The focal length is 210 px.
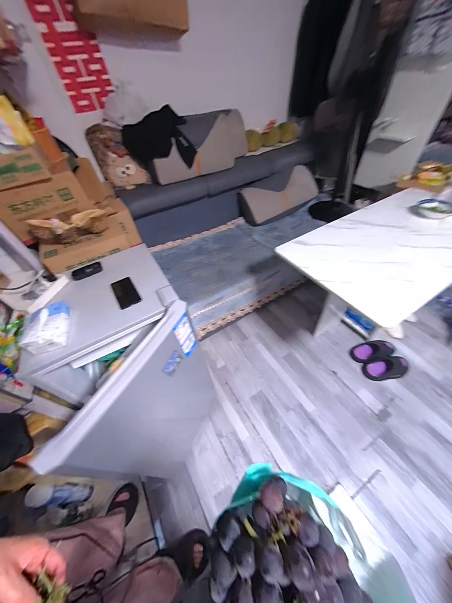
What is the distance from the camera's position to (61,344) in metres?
0.591

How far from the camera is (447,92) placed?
123.8cm

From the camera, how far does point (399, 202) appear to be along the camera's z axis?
4.079ft

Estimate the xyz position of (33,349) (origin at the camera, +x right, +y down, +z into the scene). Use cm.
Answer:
(-53.4, 13.2, 57.7)

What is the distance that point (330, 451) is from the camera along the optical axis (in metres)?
1.013

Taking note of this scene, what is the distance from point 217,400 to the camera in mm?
1228

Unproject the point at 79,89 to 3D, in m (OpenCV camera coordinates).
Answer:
(-0.751, -1.085, 1.064)

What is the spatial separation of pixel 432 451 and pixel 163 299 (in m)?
1.402

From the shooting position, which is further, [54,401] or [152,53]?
[152,53]

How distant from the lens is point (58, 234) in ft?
2.494

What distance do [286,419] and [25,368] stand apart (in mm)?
1142

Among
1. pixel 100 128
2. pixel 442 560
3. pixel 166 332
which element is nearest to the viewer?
pixel 166 332

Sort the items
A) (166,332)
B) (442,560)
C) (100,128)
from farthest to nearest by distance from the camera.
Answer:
1. (100,128)
2. (442,560)
3. (166,332)

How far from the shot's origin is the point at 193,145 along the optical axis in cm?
124.9

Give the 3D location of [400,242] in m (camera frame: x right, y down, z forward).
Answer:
(0.817, -0.279, 0.976)

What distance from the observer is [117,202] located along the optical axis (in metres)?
1.064

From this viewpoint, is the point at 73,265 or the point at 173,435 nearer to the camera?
the point at 73,265

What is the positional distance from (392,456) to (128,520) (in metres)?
1.242

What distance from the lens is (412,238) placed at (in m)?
0.994

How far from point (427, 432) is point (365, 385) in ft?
0.993

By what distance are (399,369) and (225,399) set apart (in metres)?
1.034

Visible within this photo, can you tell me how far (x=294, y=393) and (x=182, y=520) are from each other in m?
0.793

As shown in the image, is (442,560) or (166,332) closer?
(166,332)
